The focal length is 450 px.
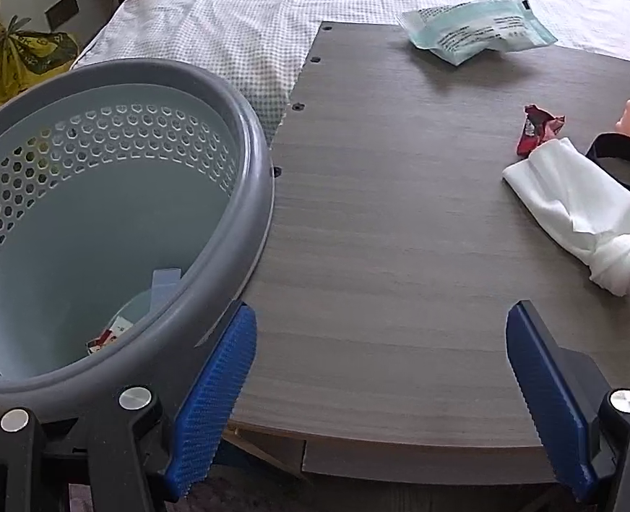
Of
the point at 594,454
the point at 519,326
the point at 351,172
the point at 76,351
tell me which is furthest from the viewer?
the point at 76,351

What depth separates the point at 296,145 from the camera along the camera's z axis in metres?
0.261

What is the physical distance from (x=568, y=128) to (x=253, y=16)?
44.5 centimetres

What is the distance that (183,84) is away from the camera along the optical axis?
28.6 cm

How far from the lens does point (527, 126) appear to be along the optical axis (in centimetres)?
23.8

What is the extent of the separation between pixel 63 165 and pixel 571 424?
39.3 centimetres

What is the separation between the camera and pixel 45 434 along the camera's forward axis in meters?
0.075

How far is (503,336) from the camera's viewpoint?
7.27 inches

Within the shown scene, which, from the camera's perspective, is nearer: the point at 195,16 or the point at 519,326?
the point at 519,326

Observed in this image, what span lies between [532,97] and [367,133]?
0.409 ft

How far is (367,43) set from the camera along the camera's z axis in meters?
0.316

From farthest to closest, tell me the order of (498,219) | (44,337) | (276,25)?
(276,25), (44,337), (498,219)

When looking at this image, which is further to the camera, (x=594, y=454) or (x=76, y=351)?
(x=76, y=351)

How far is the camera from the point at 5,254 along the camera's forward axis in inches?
12.20

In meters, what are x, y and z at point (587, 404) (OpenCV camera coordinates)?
(0.050, 0.030, 0.070)

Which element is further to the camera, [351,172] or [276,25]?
[276,25]

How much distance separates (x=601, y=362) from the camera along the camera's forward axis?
0.557 ft

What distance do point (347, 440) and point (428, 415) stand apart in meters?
0.035

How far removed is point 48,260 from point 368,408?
0.328 meters

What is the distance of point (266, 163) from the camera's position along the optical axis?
9.25 inches

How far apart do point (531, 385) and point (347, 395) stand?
0.323 ft

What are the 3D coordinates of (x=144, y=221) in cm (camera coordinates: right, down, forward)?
(-16.4, -2.9, 40.5)

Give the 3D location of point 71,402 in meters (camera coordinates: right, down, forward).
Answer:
(-0.102, 0.062, 0.158)
